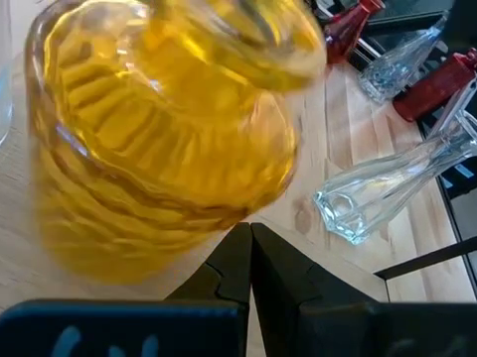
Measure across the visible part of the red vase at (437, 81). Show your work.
True span ≈ 5.1 cm
Edges: (430, 72), (449, 96)
Span in pixels = √((449 − 430)² + (96 − 72)²) = 31 px
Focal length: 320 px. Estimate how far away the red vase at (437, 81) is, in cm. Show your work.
Distance = focal length × true span ÷ span in pixels = 320 × 5.1 ÷ 31 = 52.6 cm
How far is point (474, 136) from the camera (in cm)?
21.1
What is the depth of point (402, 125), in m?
0.540
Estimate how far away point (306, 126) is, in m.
0.361
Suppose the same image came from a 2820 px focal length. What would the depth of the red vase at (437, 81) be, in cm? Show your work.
Distance = focal length × true span ÷ span in pixels = 2820 × 5.1 ÷ 31 = 463.9 cm
